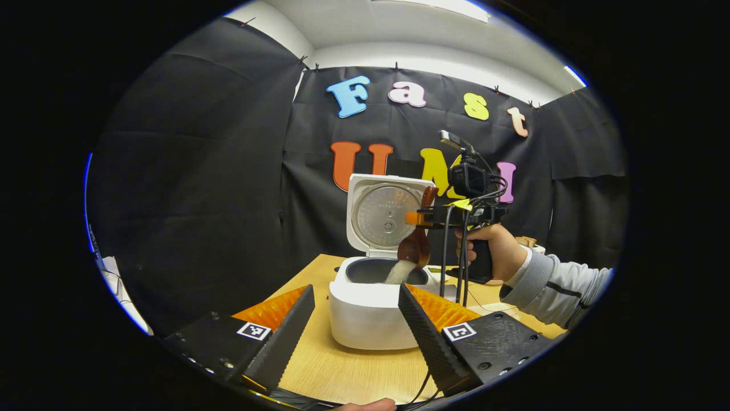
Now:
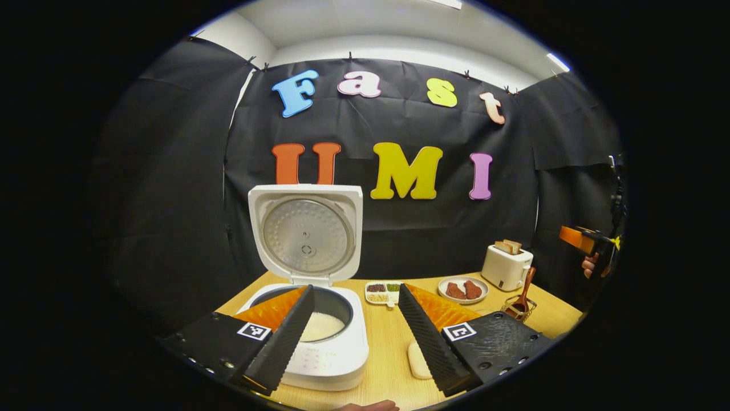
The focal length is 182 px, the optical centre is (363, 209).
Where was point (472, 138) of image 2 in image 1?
[500, 148]
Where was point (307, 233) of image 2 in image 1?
[391, 213]
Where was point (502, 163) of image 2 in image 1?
[524, 172]
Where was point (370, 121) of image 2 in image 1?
[417, 128]
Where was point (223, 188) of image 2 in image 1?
[280, 176]
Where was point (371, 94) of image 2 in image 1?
[418, 104]
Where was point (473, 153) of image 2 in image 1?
[499, 162]
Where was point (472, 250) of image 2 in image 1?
hidden
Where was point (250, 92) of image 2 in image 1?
[304, 90]
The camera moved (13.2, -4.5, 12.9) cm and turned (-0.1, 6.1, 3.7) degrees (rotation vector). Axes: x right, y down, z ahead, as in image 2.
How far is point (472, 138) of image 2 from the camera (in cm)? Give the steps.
Match in image 1: (500, 148)
Lens distortion: too large to triangulate
Estimated depth ≈ 75.0 cm
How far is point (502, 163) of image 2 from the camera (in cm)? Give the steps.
Match in image 1: (524, 172)
Lens distortion: too large to triangulate
Estimated depth ≈ 76.6 cm
